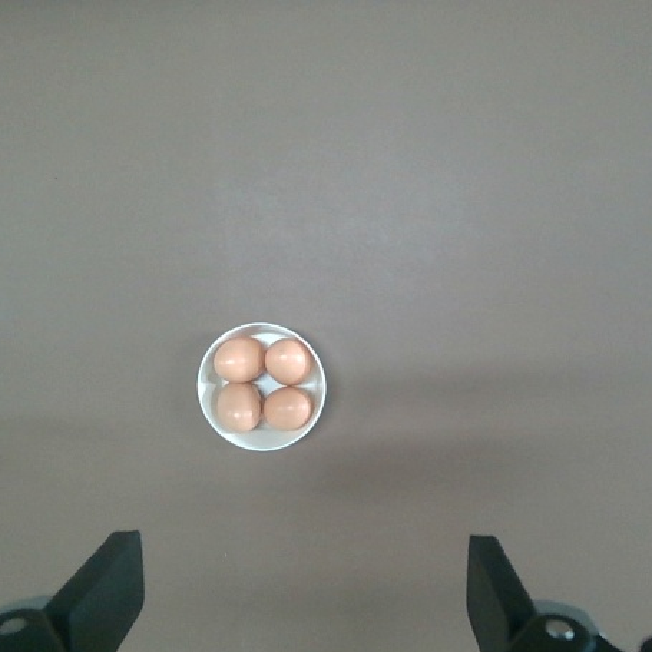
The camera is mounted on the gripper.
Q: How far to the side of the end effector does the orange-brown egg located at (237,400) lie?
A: left 8.8 centimetres
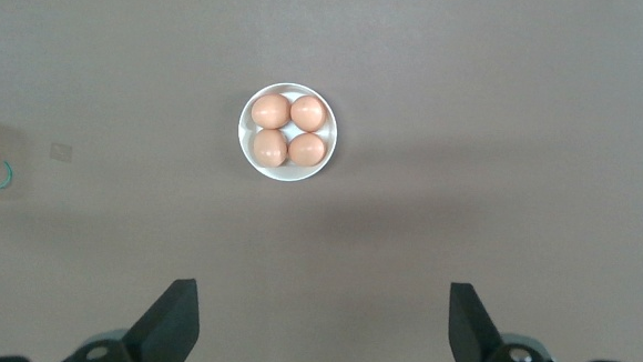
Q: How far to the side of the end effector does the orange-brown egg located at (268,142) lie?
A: left 9.2 centimetres
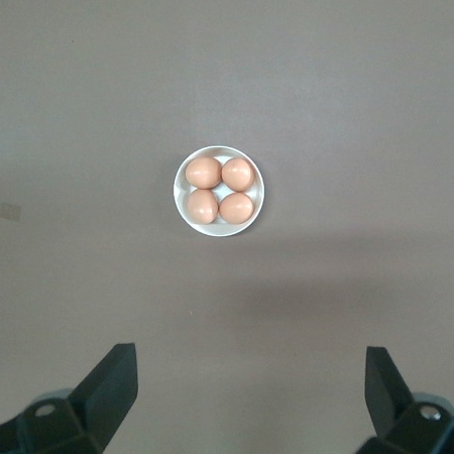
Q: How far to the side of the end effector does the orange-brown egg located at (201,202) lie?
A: left 9.1 centimetres
